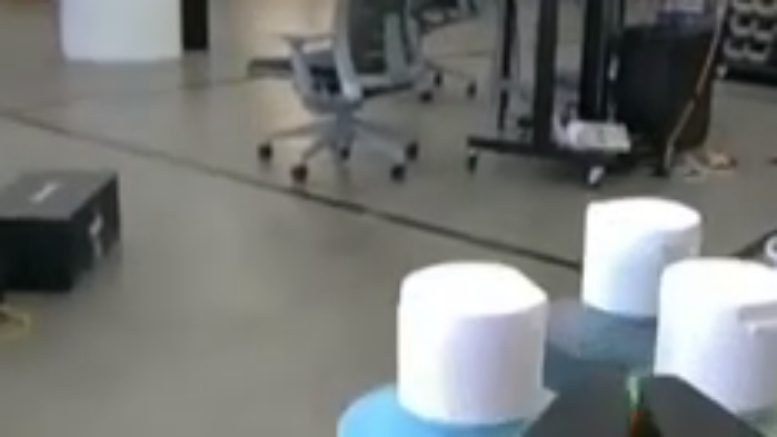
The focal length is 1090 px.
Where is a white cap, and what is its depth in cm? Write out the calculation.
Pixel: (638, 231)
Edges: (637, 316), (644, 199)
Size in the image = sqrt((644 - 637)^2 + (316 - 199)^2) = 117 px
True size ≈ 2.8 cm
Distance from the camera = focal length * true size / size in the image = 1090 * 2.8 / 117 = 26.1 cm
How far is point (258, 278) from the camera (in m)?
3.026
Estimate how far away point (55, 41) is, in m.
5.707
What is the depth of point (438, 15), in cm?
477.7
